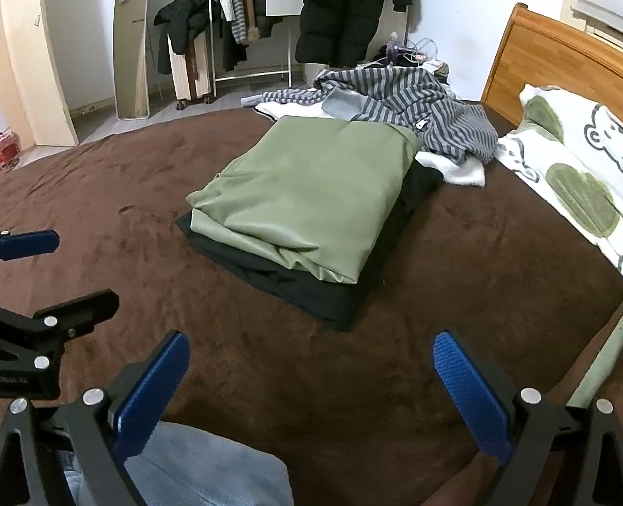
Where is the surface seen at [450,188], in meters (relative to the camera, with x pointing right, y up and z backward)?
(0.281, 0.129, -0.571)

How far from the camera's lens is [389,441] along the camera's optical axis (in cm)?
27.5

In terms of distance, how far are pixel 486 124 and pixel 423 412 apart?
2.190 ft

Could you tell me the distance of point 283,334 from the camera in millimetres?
363

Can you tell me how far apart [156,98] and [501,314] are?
2.51m

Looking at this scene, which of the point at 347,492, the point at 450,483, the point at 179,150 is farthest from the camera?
the point at 179,150

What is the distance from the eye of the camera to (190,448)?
0.669ft

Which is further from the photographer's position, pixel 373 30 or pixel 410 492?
pixel 373 30

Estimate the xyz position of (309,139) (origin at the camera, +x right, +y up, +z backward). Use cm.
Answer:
(-0.4, 18.1, -47.2)

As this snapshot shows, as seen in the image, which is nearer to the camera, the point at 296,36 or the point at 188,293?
the point at 188,293

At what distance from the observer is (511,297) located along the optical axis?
39.5cm

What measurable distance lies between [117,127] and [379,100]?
1988 mm

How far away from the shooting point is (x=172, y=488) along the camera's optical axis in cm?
15.4

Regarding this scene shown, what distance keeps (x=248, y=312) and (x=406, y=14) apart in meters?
1.85

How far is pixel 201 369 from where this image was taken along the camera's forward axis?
32.8cm

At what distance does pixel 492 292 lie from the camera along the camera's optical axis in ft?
1.32

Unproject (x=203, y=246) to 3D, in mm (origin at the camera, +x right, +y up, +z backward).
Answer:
(-154, 9, -421)

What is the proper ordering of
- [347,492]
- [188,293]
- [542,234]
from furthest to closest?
[542,234] → [188,293] → [347,492]

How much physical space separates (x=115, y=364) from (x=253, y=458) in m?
0.22

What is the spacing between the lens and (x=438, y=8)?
3.629ft

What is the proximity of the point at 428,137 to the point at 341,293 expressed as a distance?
1.385 ft

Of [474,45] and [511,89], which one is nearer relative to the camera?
[511,89]

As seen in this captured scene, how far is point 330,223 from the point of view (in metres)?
0.35
